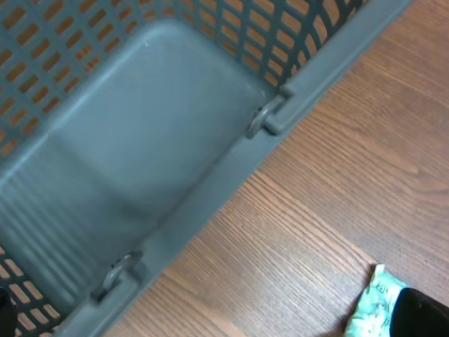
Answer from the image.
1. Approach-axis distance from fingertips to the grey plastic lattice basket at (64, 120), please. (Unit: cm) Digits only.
37.2
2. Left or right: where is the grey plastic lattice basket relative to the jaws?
left
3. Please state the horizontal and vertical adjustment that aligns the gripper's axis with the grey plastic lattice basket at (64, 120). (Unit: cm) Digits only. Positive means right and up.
-15.9, -4.8
